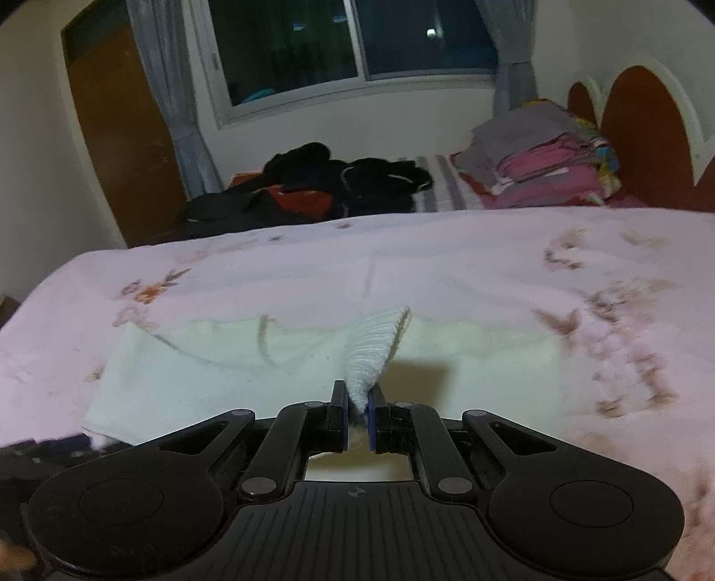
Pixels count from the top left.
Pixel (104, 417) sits 256 millimetres from the camera.
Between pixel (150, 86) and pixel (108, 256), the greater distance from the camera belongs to pixel (150, 86).
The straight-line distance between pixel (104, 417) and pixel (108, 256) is 498 millimetres.
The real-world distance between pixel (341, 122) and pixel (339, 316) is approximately 1643 millimetres.
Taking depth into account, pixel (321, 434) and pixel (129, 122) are 2451 millimetres apart.
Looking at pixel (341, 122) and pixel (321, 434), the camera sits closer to pixel (321, 434).
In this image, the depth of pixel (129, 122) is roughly 1561 millimetres.
